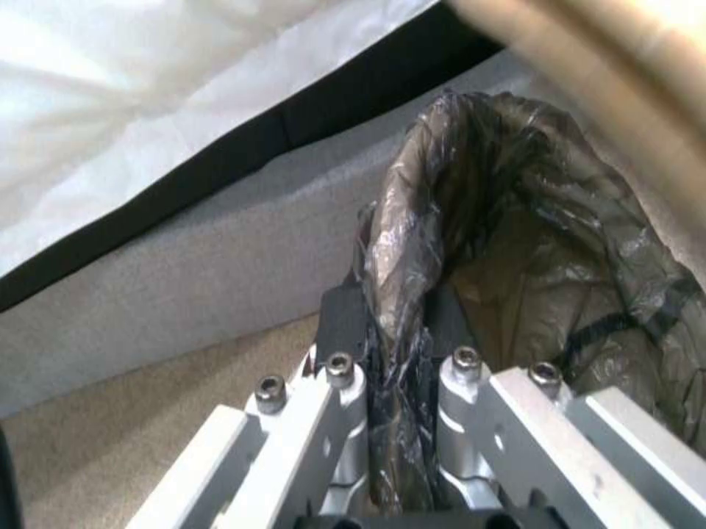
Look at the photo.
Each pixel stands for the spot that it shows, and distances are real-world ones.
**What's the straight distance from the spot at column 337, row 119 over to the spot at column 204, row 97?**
Approx. 0.163 m

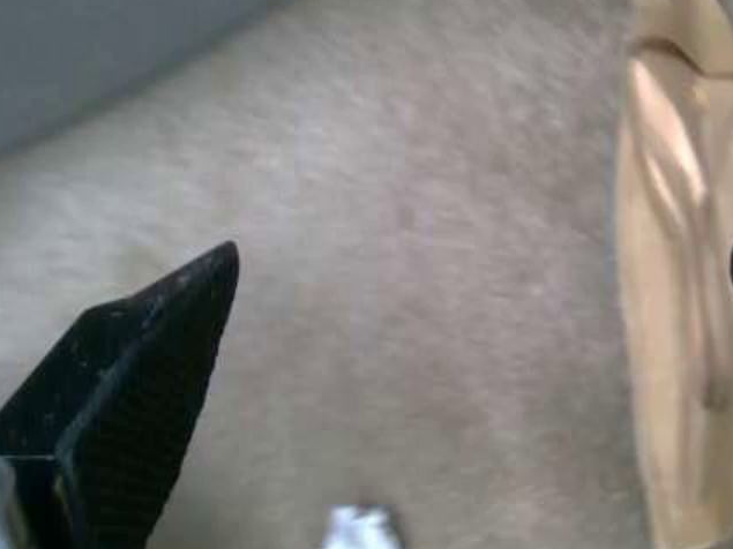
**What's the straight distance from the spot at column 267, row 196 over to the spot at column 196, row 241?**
Approx. 0.051 m

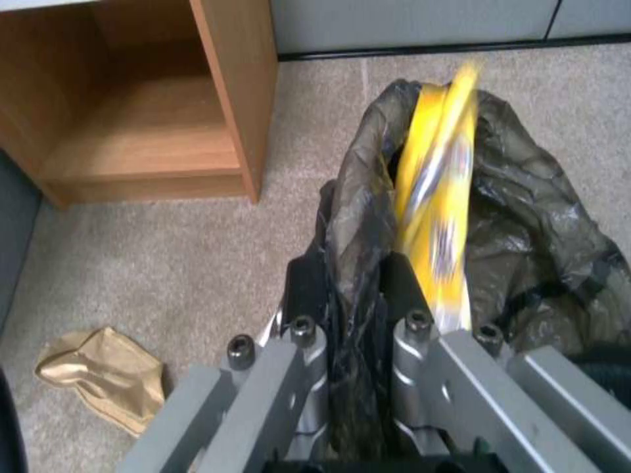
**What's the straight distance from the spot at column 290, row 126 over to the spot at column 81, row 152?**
Approx. 0.389 m

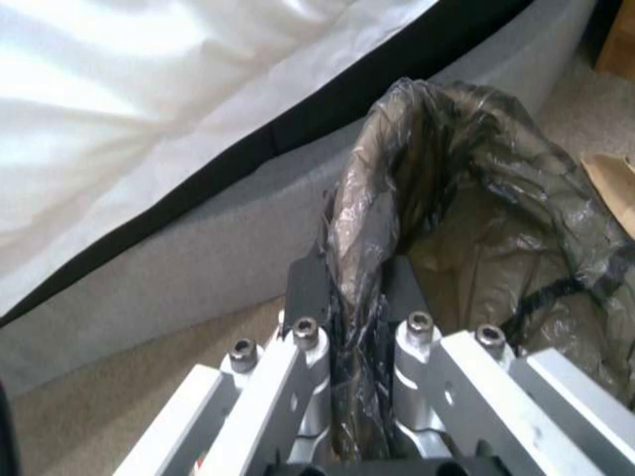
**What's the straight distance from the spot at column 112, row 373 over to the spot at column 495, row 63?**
Approx. 0.712 m

